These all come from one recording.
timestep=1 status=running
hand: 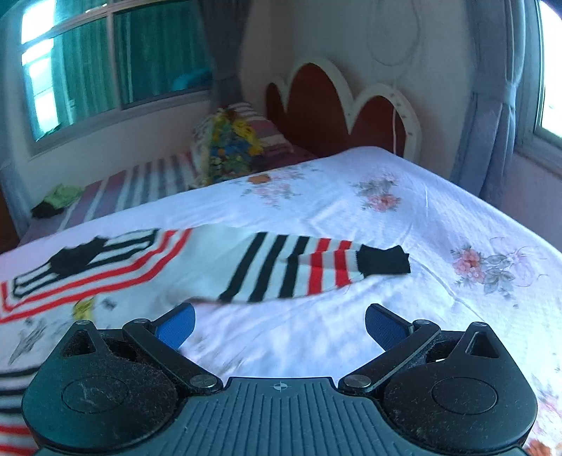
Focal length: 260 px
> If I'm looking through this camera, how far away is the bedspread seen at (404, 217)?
around 43.6 centimeters
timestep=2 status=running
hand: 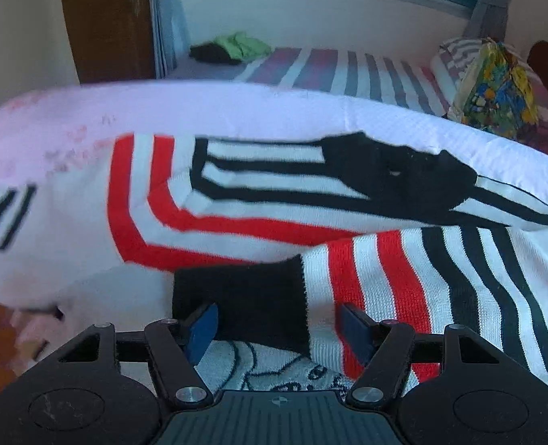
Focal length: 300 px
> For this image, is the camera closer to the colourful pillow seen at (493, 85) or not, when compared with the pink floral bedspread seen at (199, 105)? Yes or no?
no
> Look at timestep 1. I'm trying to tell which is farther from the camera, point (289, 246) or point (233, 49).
point (233, 49)
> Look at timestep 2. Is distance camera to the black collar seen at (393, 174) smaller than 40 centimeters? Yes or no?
yes
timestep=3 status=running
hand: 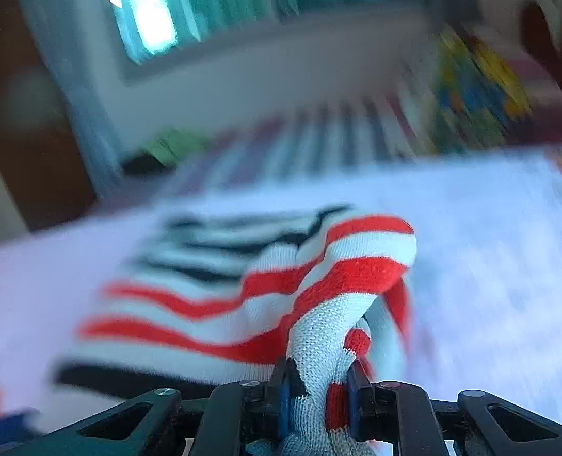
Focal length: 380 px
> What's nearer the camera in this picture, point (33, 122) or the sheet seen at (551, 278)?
the sheet seen at (551, 278)
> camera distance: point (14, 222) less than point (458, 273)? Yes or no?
no
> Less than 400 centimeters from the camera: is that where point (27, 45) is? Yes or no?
yes
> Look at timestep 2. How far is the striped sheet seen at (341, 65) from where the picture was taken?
around 125.0 centimeters
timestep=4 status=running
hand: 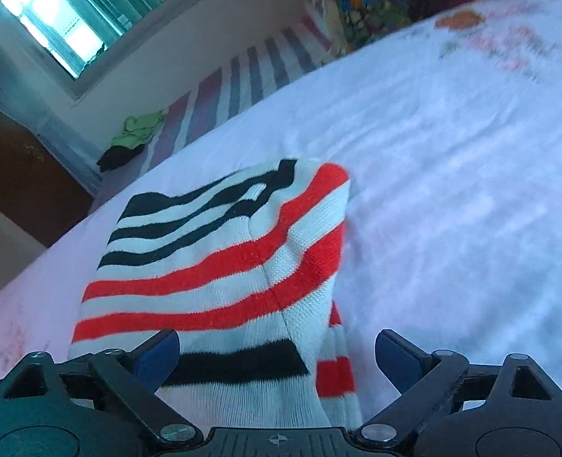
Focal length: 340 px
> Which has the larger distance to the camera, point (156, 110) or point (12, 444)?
point (156, 110)
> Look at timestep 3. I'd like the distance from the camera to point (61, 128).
around 192.7 centimeters
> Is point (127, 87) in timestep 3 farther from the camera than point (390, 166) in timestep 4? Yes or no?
yes
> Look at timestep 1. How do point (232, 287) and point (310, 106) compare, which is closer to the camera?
point (232, 287)
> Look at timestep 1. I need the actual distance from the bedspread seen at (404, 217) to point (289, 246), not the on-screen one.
around 22.1 centimeters
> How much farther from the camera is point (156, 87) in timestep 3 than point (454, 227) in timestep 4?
162.2 centimeters
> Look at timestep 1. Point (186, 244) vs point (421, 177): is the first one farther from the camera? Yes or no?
no
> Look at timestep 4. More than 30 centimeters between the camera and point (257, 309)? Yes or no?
no
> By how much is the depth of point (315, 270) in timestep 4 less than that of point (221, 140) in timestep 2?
11.0 centimeters
